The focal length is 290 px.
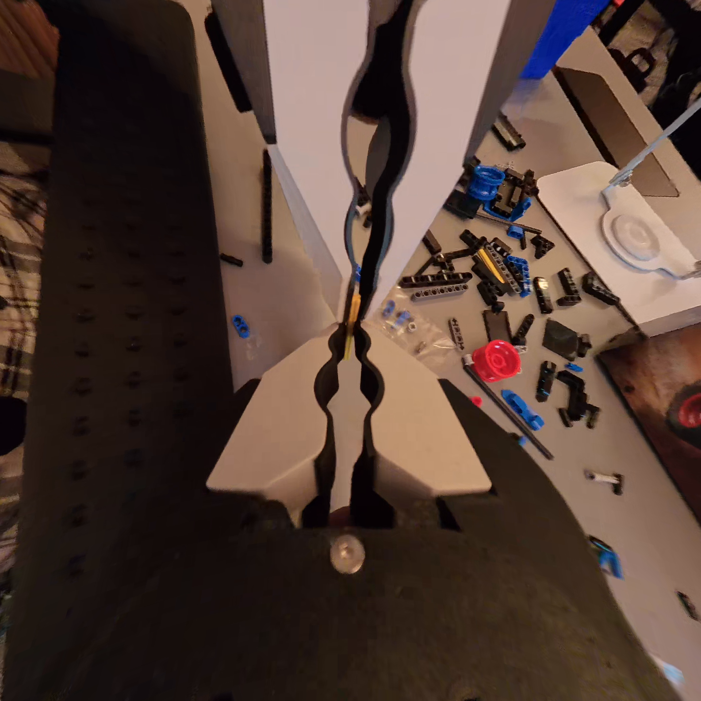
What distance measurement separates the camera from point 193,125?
0.782 feet

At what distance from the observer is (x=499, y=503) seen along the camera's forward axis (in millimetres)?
61

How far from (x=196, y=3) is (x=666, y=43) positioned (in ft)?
8.337

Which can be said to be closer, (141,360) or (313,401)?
(313,401)

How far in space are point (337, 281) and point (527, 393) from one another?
215 millimetres

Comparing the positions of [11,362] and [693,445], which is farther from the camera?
[693,445]

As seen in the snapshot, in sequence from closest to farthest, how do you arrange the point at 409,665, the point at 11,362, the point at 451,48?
the point at 409,665 < the point at 451,48 < the point at 11,362

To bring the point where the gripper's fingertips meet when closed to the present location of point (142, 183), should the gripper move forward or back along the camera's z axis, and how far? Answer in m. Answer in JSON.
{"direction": "forward", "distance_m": 0.055}

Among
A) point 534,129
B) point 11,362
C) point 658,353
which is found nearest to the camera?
point 11,362

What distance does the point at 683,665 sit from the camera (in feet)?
0.653

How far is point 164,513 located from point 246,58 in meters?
0.105

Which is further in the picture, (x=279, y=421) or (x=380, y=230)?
(x=380, y=230)

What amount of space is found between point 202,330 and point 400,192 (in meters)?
0.147

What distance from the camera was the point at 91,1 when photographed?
252mm

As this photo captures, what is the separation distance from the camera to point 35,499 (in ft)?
0.460

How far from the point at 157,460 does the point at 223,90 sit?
0.330 metres

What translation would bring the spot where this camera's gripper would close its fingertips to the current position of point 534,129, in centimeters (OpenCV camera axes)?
(23.9, -27.3, 23.1)

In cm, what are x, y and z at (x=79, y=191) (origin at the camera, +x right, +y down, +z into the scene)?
(-18.0, -10.6, 19.5)

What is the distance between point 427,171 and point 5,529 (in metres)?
0.282

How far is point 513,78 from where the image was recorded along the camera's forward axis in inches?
3.36

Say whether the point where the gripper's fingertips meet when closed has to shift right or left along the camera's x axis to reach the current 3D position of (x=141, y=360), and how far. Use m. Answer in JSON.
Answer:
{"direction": "left", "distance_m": 0.122}

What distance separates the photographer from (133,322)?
17.6 centimetres

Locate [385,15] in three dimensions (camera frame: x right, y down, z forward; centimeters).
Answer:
(1.0, -10.1, 8.8)

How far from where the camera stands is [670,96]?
4.225ft

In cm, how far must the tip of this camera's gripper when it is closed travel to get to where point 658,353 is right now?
25.3

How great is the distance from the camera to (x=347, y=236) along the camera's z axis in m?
0.100

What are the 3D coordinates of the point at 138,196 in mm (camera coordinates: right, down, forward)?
(-147, -106, 203)
